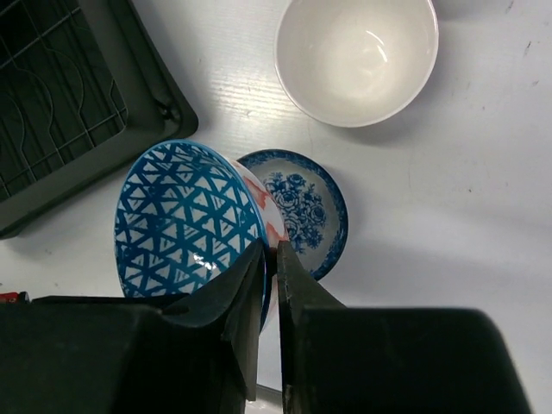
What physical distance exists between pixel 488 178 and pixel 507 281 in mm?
95

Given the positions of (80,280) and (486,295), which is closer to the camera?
(486,295)

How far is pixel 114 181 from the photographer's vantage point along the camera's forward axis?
0.365 m

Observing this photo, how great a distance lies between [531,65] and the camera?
0.275m

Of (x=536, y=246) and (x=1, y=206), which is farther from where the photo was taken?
(x=536, y=246)

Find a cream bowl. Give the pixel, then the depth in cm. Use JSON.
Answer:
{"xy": [356, 56], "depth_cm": 29.2}

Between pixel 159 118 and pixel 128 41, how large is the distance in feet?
0.235

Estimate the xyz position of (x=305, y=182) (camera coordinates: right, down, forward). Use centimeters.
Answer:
(2.1, -2.0, 30.4)

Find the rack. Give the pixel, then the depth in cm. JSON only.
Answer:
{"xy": [156, 86], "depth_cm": 28.4}

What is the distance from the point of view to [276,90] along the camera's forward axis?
318 millimetres

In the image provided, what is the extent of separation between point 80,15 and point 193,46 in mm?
107

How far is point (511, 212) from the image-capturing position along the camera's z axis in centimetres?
29.4

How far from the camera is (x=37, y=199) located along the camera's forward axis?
294 millimetres

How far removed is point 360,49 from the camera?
288 millimetres

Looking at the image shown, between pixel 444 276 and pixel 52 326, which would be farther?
pixel 444 276

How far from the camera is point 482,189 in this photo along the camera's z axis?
0.970ft

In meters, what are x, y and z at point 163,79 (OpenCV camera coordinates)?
(-0.103, -0.108, 0.291)

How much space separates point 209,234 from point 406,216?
18.9 centimetres

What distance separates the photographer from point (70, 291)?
398mm
